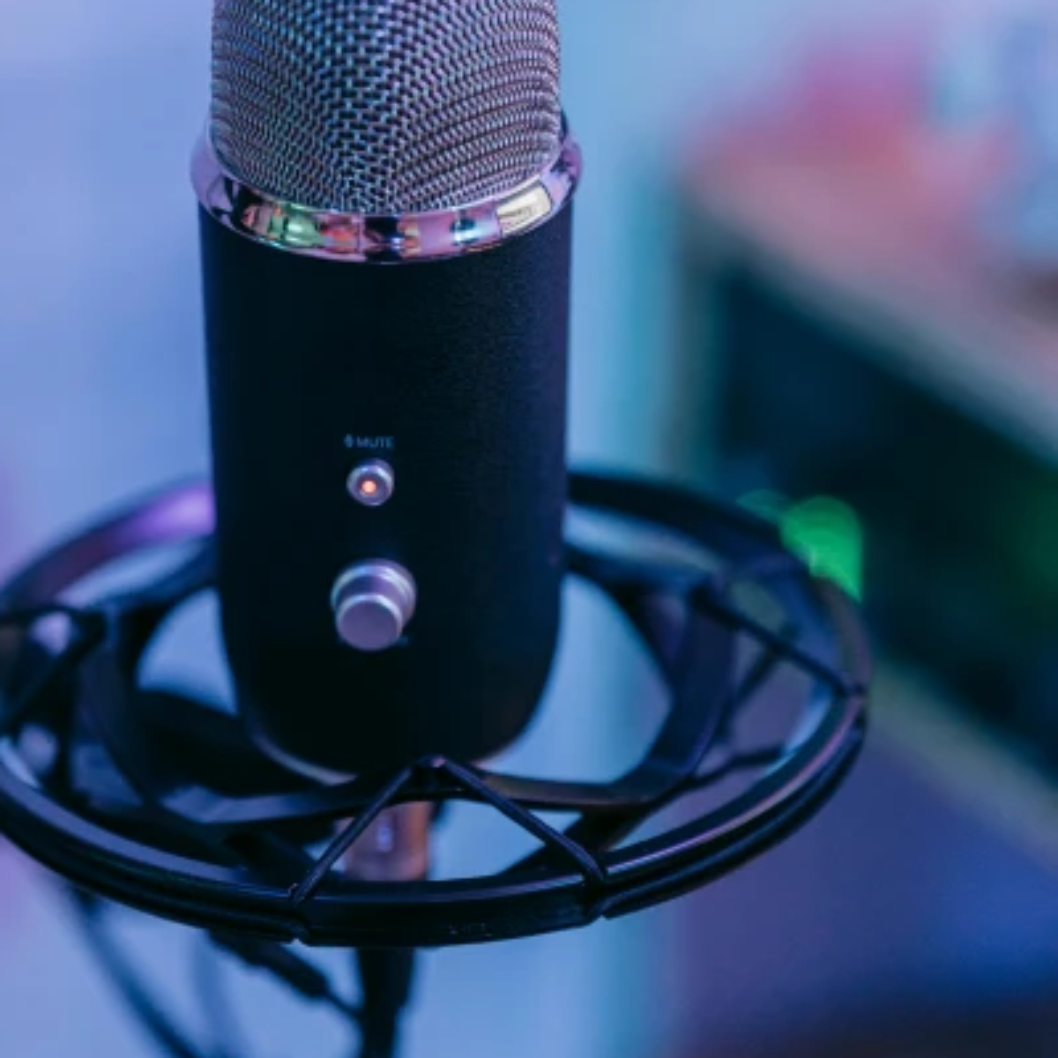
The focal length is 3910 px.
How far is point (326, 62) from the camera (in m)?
0.751
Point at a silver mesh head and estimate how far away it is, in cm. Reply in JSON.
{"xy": [384, 35], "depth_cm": 74.9}
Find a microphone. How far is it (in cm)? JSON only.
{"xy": [384, 308], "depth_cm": 76.6}
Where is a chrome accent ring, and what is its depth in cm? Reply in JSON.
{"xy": [384, 226], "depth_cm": 76.2}
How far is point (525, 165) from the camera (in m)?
0.781
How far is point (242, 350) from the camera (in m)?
0.789
